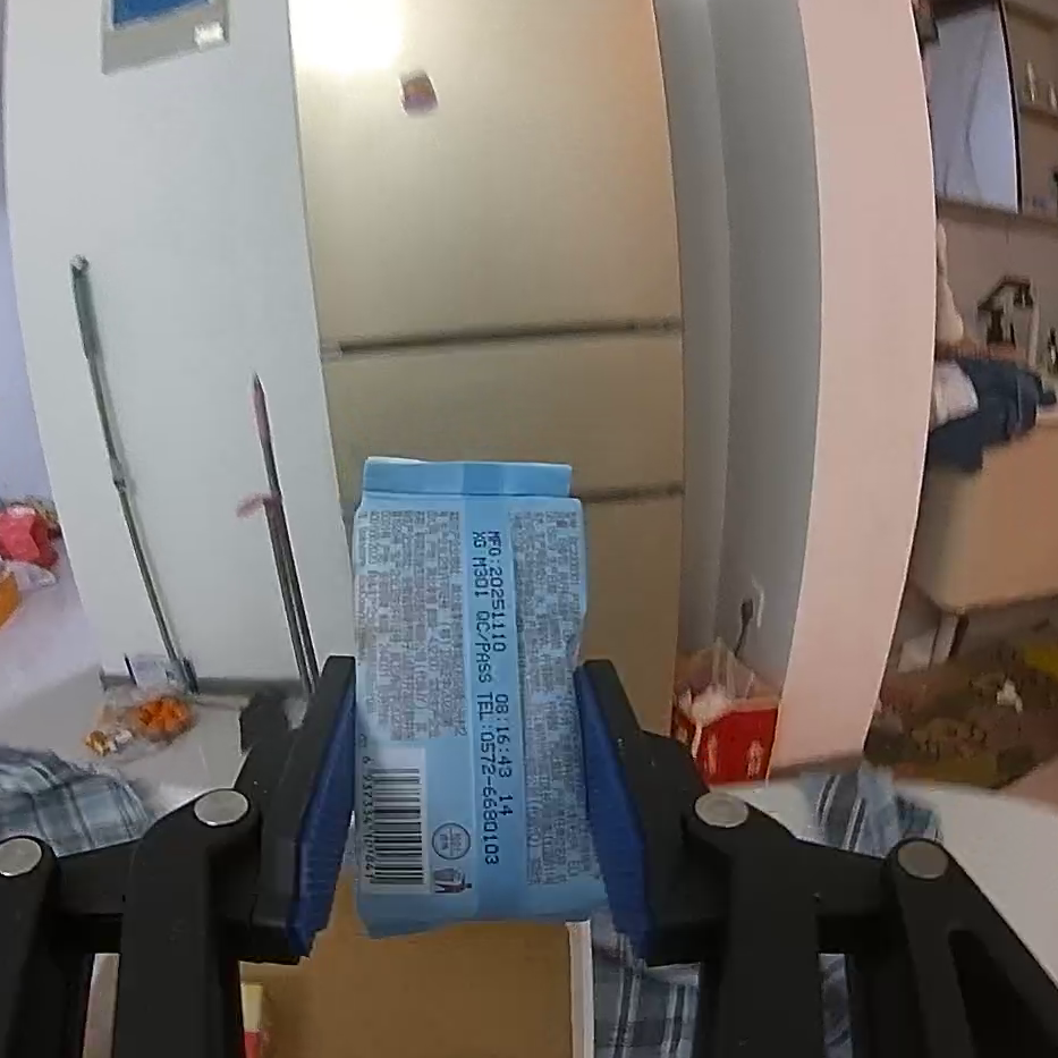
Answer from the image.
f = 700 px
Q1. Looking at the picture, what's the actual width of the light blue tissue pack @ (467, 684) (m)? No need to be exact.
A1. 0.03 m

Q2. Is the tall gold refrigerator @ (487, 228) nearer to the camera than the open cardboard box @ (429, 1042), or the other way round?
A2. the open cardboard box

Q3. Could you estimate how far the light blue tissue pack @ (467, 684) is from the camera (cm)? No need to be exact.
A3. 11 cm

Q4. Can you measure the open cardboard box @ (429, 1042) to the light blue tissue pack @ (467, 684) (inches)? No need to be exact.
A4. 11 in

